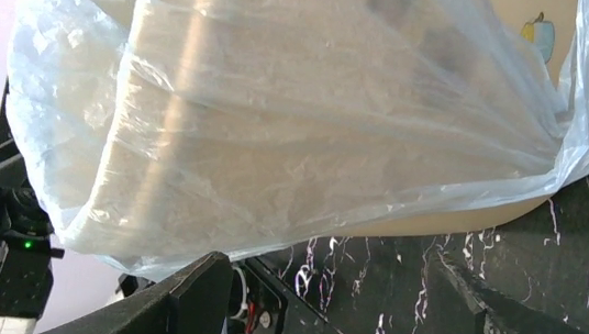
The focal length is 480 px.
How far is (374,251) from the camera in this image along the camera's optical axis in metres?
0.411

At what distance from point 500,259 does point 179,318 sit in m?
0.253

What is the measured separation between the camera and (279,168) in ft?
0.489

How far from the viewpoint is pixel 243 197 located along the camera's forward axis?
15.1 cm

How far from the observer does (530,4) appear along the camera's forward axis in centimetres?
17.5

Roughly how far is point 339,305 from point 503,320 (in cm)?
38.0

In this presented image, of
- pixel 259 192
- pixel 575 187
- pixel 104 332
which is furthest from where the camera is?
pixel 575 187

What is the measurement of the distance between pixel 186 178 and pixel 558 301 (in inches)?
9.16

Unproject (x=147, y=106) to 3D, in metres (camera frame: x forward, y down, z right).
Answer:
(0.131, -0.016, -0.038)

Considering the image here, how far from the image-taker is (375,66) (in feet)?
0.456

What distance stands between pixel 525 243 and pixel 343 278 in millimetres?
201

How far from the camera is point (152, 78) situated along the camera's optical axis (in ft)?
0.420

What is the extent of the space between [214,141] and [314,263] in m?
0.375

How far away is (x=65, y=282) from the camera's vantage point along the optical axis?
0.832m

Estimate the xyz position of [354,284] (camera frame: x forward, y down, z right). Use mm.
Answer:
(431, 108, 56)

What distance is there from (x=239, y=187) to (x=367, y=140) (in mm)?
42

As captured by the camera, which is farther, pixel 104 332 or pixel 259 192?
pixel 259 192

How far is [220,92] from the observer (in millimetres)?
131

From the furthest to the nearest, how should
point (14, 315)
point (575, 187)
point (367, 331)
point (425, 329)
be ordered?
point (14, 315) > point (367, 331) > point (425, 329) > point (575, 187)

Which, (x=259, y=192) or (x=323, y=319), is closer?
(x=259, y=192)

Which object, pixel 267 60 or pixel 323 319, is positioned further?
pixel 323 319

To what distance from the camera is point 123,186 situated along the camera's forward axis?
0.142 meters

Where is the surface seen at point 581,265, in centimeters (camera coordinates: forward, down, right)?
(25.0, 5.6, 16.4)
